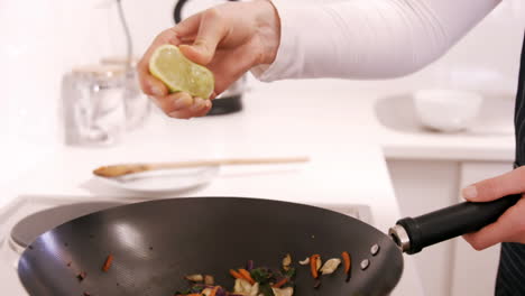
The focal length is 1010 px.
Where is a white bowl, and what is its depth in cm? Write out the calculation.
Position in the image: (447, 109)
Opposite edges: (415, 108), (479, 109)
Size in pixels = sqrt((479 - 415)^2 + (109 - 108)^2) = 64 px
Real size: about 10.8 cm
Distance from the camera = focal length * real size / size in pixels = 1010 * 10.8 / 64 = 170.4 cm
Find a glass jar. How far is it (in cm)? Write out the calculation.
Position in the image: (93, 105)
Opposite edges: (90, 145), (98, 65)
Size in pixels = sqrt((98 - 90)^2 + (145 - 65)^2) = 80 px
Real size: about 12.7 cm
Distance from the camera = focal length * real size / size in pixels = 1010 * 12.7 / 80 = 160.3 cm
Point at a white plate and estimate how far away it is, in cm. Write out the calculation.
Position in the image: (164, 179)
Opposite edges: (97, 178), (215, 175)
Size in pixels = sqrt((215 - 97)^2 + (178 - 175)^2) = 118 px
Real size: about 16.8 cm
Distance from the camera = focal length * real size / size in pixels = 1010 * 16.8 / 118 = 143.8 cm
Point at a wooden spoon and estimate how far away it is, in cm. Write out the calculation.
Position in the image: (187, 164)
Opposite edges: (93, 170), (309, 159)
Size in pixels = sqrt((309 - 93)^2 + (170 - 159)^2) = 216 px
Real size: about 30.2 cm
Distance from the camera = focal length * real size / size in pixels = 1010 * 30.2 / 216 = 141.2 cm
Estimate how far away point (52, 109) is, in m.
1.56
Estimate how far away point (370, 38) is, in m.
1.29
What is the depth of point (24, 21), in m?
1.45
